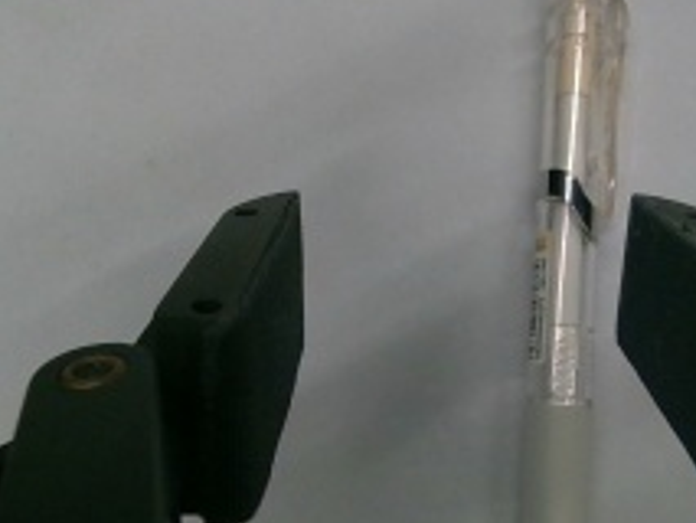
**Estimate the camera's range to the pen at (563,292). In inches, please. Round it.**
~5 in.

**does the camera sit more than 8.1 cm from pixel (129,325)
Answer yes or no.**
Yes.

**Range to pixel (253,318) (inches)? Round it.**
~3 in.

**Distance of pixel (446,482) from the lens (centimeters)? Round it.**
~13 cm.

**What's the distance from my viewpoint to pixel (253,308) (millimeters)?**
~82 mm.

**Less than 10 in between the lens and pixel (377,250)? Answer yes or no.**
Yes.

